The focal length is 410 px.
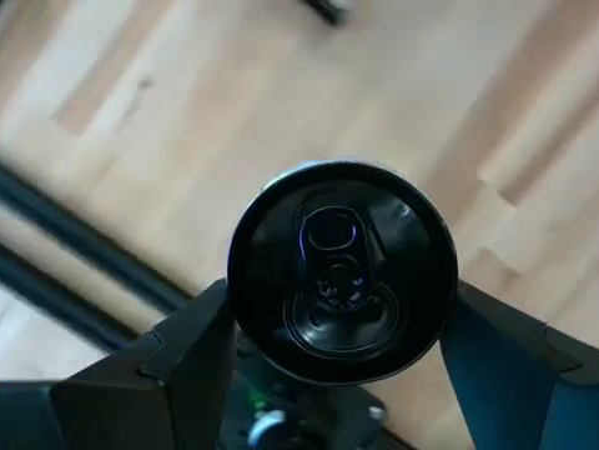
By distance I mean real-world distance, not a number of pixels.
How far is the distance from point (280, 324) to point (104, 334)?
27.2 centimetres

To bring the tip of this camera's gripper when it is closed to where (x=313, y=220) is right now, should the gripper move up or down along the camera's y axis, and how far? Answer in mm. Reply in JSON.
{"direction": "up", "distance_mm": 21}

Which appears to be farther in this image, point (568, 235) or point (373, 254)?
point (568, 235)

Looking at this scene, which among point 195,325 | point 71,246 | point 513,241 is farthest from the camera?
point 513,241

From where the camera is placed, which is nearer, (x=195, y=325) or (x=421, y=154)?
(x=195, y=325)

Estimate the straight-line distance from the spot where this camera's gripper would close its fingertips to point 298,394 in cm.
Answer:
23.5

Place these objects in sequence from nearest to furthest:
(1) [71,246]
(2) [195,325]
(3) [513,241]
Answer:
(2) [195,325] < (1) [71,246] < (3) [513,241]

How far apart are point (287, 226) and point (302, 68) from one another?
24.6 cm

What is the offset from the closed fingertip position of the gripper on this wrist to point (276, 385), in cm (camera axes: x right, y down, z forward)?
(-2.9, 10.7, 21.0)

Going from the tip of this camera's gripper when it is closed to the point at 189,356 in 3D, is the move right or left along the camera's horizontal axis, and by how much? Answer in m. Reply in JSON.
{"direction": "left", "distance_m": 0.030}

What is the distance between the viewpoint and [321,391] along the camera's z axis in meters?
0.315

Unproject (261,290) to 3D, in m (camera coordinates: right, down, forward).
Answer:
(-0.009, 0.016, 0.098)

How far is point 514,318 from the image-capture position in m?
0.079

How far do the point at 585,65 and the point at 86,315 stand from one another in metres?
0.443

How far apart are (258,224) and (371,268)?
28 millimetres

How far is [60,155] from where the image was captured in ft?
1.022

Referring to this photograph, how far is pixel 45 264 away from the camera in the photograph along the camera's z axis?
0.314 meters

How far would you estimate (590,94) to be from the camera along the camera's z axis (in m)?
0.325

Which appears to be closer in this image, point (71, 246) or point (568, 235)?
point (71, 246)

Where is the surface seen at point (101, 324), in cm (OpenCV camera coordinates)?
(-15.6, 7.8, 31.7)

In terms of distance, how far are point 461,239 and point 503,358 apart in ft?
0.928

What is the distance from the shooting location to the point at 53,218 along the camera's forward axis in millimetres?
309

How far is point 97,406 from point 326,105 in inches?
11.66

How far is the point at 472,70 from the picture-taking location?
0.317m

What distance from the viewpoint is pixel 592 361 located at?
0.062 m

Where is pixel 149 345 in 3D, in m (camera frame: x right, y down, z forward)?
(-0.026, 0.020, 0.068)

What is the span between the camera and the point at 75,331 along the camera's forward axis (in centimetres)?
31.5
